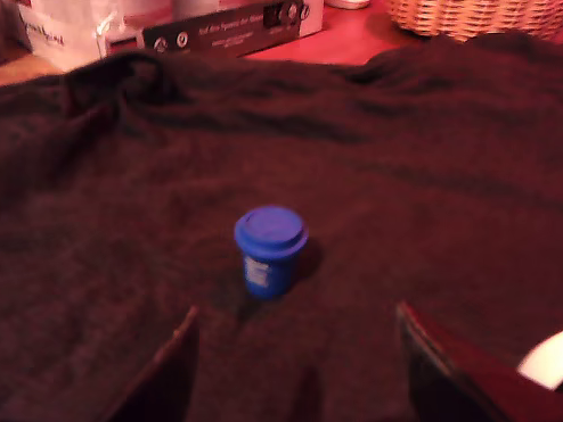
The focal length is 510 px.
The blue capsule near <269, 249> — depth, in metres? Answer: 0.242
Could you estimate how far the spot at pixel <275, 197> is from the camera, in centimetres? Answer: 34.2
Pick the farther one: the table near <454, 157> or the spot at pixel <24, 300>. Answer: table near <454, 157>
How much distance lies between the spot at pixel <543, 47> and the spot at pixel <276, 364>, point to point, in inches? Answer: 15.0
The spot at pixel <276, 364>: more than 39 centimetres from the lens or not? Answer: No.
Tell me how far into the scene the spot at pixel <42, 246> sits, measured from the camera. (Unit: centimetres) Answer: 28.7
